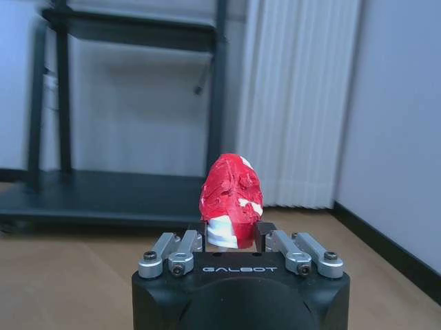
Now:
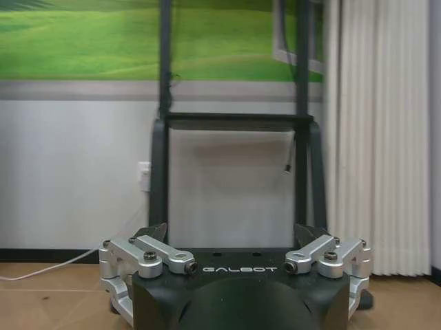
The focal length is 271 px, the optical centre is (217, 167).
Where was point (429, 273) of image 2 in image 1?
[331, 207]
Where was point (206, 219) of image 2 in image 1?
[120, 144]
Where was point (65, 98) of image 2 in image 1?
out of view
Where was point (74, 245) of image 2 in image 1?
out of view
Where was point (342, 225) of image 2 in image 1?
[251, 155]
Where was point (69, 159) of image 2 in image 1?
out of view
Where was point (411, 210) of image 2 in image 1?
[321, 144]
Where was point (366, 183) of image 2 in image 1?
[279, 113]
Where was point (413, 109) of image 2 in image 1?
[339, 35]
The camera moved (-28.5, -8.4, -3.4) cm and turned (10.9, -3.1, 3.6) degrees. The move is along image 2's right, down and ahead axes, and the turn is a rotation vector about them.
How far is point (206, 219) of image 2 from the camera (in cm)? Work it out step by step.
Same point in image 1: (120, 144)
Lens distortion: small
Without the rotation = (120, 144) rotated by (-10.9, 3.1, -3.6) degrees = (136, 201)
Disparity in x = 136 − 206 = -70 px
Pixels from centre = 136 − 217 = -81 px
Depth = (focal length × move right − pixels from centre × move ahead) / disparity = (271 × (-28.5) − (-81) × (-3.4)) / (-70) = (-7723.5 − 275.4) / (-70) = -7998.9 / (-70) = 114.3 cm
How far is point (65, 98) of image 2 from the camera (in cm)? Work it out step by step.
Same point in image 1: out of view, so can't triangulate
Depth ≈ 112.2 cm
